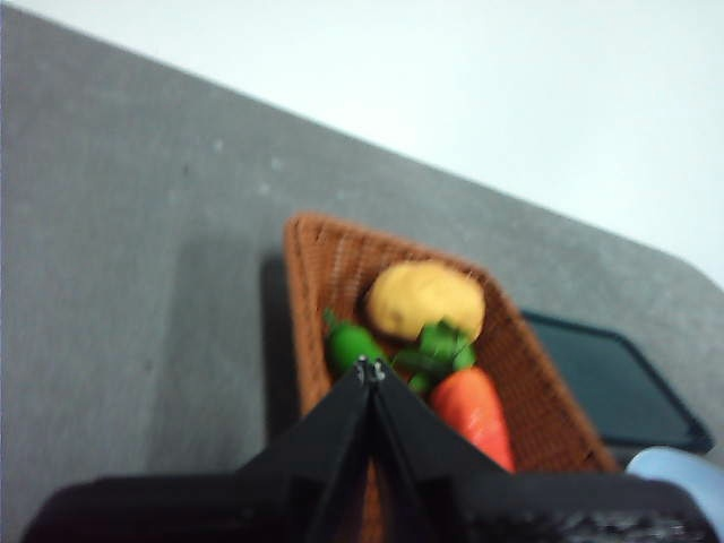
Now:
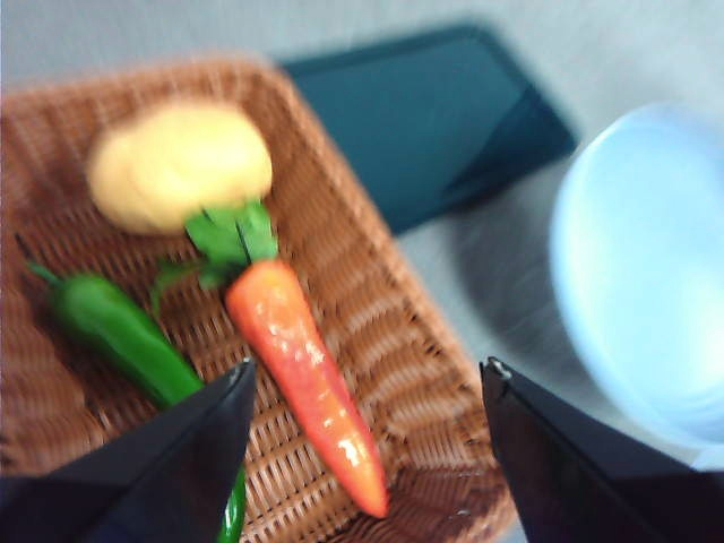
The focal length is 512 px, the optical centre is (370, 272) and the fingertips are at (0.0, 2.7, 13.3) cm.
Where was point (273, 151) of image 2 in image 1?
[484, 319]
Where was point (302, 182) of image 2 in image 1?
[498, 346]
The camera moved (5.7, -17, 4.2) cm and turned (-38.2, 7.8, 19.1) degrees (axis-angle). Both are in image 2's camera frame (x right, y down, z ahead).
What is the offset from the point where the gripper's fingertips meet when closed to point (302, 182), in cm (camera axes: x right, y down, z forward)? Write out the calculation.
Match in image 1: (498, 346)
Lens distortion: small
Without the rotation = (498, 346) rotated by (38.2, -7.8, -19.1) degrees = (395, -58)
Disparity in y = -58 - 182 = -240 px
Pixels from centre = -58 - 272 = -330 px
Depth = (focal length · move down - pixels from centre · move ahead) / disparity = (512 · (-17) - (-330) · 4.2) / (-240) = (-8704 - (-1386)) / (-240) = -7318 / (-240) = 30.5 cm
Right of the camera = (x - centre x) · depth / focal length = (302 - 370) · 30.5 / 512 = -4.1 cm
Down from the camera = (y - centre y) · depth / focal length = (182 - 272) · 30.5 / 512 = -5.4 cm
Offset = (right, down, depth) - fingertips = (-4.1, -5.4, 30.5) - (0.0, 2.7, 13.3) = (-4.1, -8.1, 17.2) cm
If I closed now, would that point be between the fingertips? no
